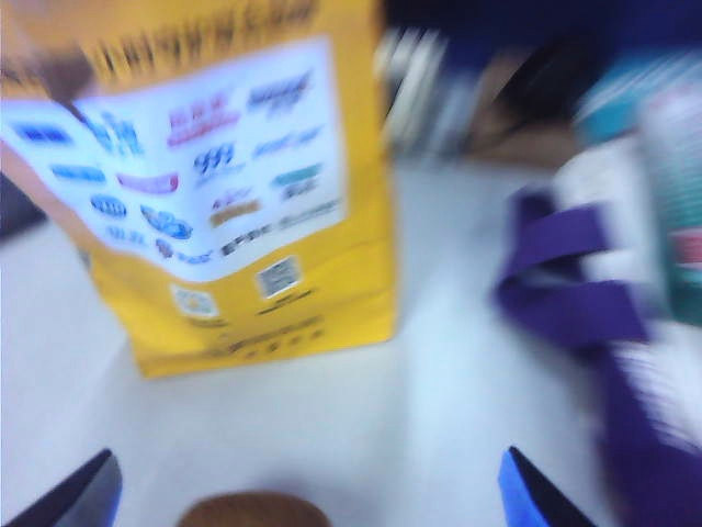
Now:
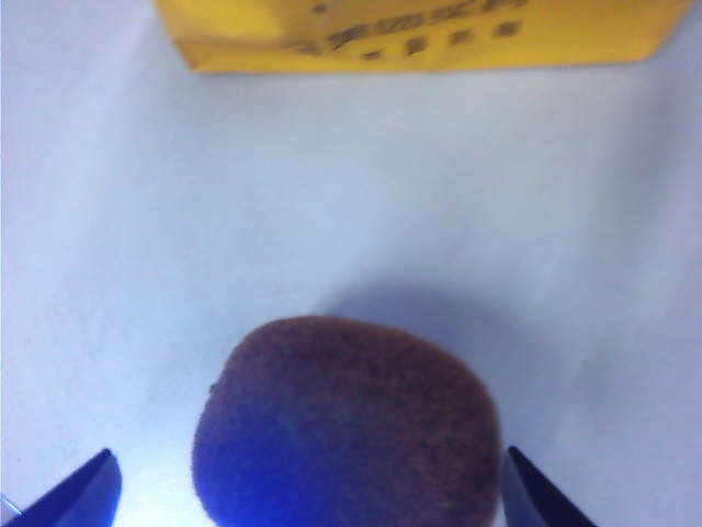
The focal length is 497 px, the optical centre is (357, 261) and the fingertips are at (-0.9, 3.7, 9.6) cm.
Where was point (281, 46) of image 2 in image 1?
[203, 354]
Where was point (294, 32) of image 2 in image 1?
[211, 346]
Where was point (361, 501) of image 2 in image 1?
out of view
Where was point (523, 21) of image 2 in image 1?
[325, 328]
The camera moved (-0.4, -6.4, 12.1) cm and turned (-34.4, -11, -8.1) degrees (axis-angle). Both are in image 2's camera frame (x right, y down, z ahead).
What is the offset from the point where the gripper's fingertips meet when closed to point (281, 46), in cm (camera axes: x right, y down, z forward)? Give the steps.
In image 1: (203, 354)
Lens distortion: small, but there's too little parallax to triangulate reliably
Depth by eye ≈ 14.7 cm
Right of the camera = (x - centre x) · depth / focal length = (281 - 357) · 14.7 / 497 = -2.2 cm
Down from the camera = (y - centre y) · depth / focal length = (46 - 261) · 14.7 / 497 = -6.4 cm
Offset = (right, down, depth) - fingertips = (-2.2, -6.4, 14.7) - (-0.9, 3.7, 9.6) = (-1.3, -10.1, 5.1) cm
If I closed now, would that point be between the fingertips? no
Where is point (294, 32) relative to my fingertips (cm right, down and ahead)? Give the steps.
In image 1: (211, 346)
Lens distortion: small
With the camera's turn undone = (211, 346) rotated by (34.4, 11, 8.1) degrees = (316, 19)
Disparity in x = 316 - 294 = 22 px
Pixels from centre = 316 - 357 = -41 px
Depth = (focal length · move right - pixels from centre · move ahead) / disparity = (497 · (-0.4) - (-41) · 12.1) / 22 = (-198.8 - (-496.1)) / 22 = 297.3 / 22 = 13.5 cm
Right of the camera = (x - centre x) · depth / focal length = (294 - 357) · 13.5 / 497 = -1.7 cm
Down from the camera = (y - centre y) · depth / focal length = (32 - 261) · 13.5 / 497 = -6.2 cm
Offset = (right, down, depth) - fingertips = (-1.7, -6.2, 13.5) - (-0.9, 3.7, 9.6) = (-0.8, -9.9, 3.9) cm
If I closed now, would that point be between the fingertips? no
